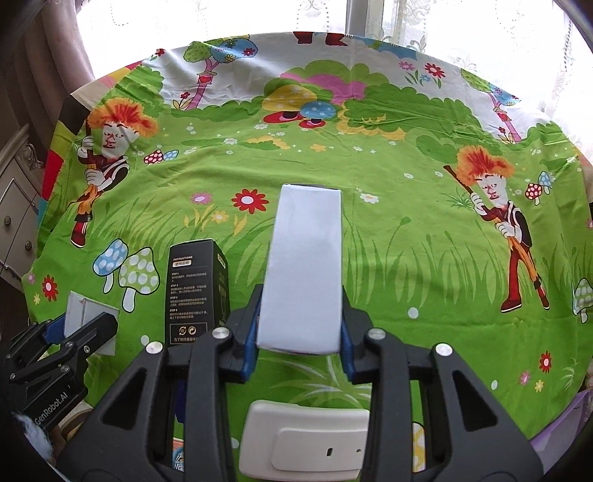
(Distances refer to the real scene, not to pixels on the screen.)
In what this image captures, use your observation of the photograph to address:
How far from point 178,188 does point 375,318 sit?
25.4cm

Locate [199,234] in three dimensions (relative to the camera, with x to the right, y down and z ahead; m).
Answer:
(-0.099, 0.004, 0.210)

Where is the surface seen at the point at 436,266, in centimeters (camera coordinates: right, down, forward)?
(12.9, 3.4, 18.7)

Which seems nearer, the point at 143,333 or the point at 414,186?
the point at 143,333

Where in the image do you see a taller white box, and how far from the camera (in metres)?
(305,267), 0.100 metres

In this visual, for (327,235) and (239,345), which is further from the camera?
(327,235)

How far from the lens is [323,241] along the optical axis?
0.351ft

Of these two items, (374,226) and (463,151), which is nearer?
(374,226)

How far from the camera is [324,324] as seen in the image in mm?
86

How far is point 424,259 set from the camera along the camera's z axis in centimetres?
19.1

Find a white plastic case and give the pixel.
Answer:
(305, 441)

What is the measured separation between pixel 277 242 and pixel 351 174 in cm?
18.1

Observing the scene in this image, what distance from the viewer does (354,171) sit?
0.26 metres

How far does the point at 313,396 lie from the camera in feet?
0.43

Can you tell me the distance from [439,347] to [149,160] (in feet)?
1.29

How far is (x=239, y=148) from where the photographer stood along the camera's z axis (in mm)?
292

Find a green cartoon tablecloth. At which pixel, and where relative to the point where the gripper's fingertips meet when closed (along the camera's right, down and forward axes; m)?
(407,237), offset (0.104, -0.030, 0.076)

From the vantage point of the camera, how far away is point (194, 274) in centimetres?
14.5

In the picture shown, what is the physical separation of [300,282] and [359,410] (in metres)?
0.11

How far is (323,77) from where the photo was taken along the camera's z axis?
0.34m
